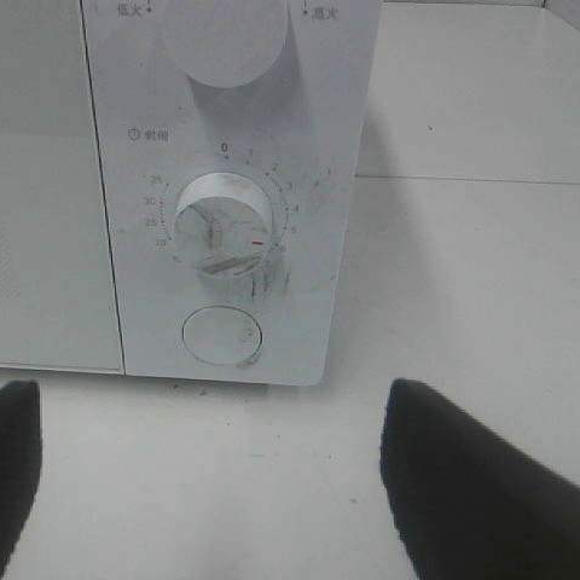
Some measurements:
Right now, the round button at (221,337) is 14.9cm from the gripper tips.
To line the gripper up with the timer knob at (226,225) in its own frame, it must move 0.9cm up.
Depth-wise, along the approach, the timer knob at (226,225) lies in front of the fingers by 10.5cm.
